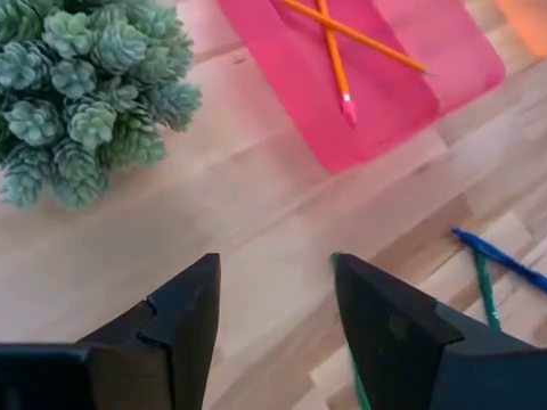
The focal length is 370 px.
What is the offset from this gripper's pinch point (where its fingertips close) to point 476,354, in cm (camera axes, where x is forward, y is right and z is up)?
(-5.4, 2.7, -0.2)

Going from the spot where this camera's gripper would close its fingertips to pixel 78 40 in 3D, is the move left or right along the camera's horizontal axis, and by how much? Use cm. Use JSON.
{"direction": "left", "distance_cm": 8.7}

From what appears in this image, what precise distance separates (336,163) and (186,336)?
0.936 feet

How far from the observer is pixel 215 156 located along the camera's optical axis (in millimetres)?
304

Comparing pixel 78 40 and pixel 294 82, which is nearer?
pixel 78 40

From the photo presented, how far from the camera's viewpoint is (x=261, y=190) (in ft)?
1.016

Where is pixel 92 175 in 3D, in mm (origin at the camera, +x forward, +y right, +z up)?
(194, -98, 16)

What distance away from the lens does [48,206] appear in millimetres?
252

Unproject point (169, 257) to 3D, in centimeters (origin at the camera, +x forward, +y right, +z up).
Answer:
(27.1, -7.8, -4.0)

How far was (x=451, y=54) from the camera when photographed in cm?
38.4

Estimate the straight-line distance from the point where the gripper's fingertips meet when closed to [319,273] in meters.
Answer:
0.203

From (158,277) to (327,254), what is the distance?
138 millimetres

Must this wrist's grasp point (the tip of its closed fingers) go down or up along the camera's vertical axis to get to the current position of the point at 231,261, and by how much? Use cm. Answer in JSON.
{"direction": "down", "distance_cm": 2.4}

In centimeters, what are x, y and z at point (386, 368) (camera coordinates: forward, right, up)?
(7.8, 2.4, -3.4)

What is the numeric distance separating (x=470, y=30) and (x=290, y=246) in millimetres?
264

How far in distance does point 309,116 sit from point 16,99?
225 millimetres

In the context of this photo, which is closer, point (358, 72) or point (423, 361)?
point (423, 361)

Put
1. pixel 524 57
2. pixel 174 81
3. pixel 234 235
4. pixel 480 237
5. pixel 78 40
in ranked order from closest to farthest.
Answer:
pixel 78 40 < pixel 174 81 < pixel 234 235 < pixel 480 237 < pixel 524 57

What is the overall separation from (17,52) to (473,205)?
390mm

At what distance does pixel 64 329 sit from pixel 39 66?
0.566 ft

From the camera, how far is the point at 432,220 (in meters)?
0.359

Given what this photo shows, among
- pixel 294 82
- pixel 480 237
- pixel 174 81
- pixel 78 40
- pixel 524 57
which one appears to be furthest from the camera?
pixel 524 57

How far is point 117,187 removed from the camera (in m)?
0.271

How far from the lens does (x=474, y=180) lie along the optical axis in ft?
1.279

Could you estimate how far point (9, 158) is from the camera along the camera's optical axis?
16.7 centimetres

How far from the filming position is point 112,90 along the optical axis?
0.572 feet

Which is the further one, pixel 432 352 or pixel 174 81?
pixel 174 81
